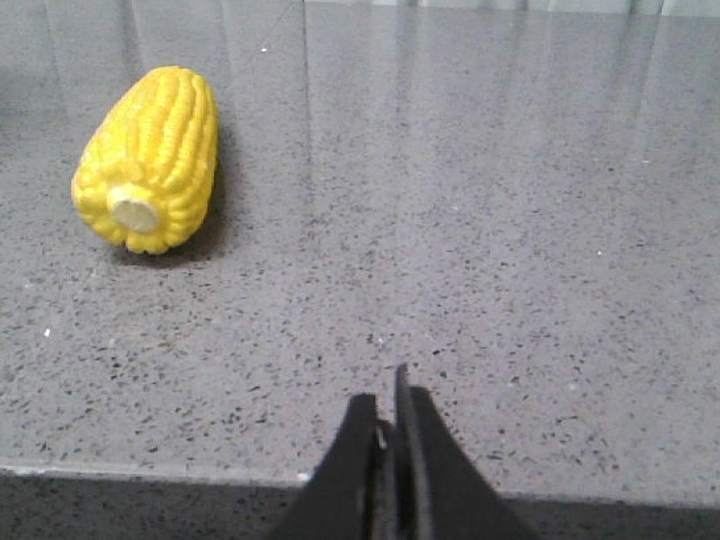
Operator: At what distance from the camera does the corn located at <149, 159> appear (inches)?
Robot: Roughly 9.9 in from the viewpoint.
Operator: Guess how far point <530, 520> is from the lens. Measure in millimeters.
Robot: The depth is 181 mm.
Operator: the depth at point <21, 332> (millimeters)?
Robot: The camera is 233 mm from point <21, 332>.
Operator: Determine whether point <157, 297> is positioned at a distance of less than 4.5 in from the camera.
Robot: no
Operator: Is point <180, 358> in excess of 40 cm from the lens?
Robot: no
